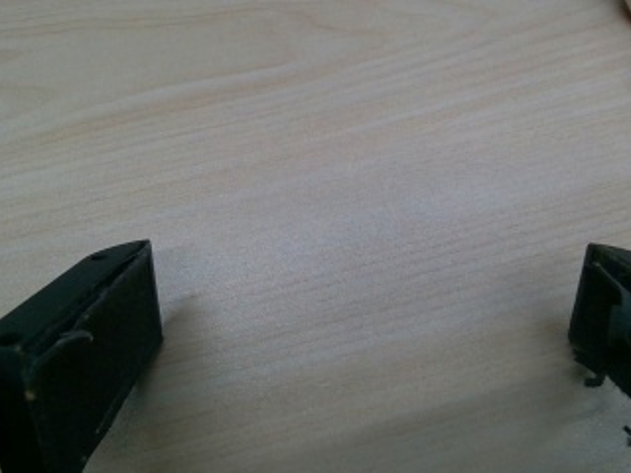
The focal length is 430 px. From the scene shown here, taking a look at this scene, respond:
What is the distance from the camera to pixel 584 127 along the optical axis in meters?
0.12

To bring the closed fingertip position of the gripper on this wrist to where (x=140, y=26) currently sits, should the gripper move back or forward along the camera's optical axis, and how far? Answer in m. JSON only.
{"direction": "forward", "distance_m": 0.031}

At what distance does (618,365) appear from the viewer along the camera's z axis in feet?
0.24

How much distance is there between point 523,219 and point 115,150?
0.11 metres

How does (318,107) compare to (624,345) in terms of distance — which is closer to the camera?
(624,345)

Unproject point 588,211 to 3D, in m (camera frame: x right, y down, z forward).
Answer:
(0.071, -0.006, 0.109)

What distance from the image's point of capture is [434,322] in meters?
0.10

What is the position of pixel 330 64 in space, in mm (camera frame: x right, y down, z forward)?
(5, -54, 134)

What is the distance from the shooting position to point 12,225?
0.366ft

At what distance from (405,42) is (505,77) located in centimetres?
3.4

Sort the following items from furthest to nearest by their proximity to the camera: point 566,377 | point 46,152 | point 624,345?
point 46,152
point 566,377
point 624,345

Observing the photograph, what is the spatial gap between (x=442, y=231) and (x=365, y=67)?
0.06 m

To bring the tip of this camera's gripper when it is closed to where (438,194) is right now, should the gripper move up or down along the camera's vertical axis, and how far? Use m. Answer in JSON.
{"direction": "up", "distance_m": 0.019}

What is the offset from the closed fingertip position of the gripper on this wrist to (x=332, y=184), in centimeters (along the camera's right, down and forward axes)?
(-0.8, -2.2, 0.2)

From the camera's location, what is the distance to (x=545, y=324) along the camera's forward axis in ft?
0.32

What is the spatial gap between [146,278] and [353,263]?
0.05m

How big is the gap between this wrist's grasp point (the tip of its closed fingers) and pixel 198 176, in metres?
0.05

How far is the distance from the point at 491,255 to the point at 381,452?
0.05 meters

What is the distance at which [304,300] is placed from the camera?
0.10 metres

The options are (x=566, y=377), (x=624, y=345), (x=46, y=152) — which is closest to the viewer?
(x=624, y=345)

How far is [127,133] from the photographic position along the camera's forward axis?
124 millimetres

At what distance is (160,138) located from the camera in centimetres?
12.3

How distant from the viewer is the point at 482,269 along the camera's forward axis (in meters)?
0.10

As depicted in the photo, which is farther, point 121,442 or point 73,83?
point 73,83

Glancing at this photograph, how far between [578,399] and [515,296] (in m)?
0.03

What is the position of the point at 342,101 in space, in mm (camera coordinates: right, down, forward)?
(8, -40, 128)

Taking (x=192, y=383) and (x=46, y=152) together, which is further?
(x=46, y=152)
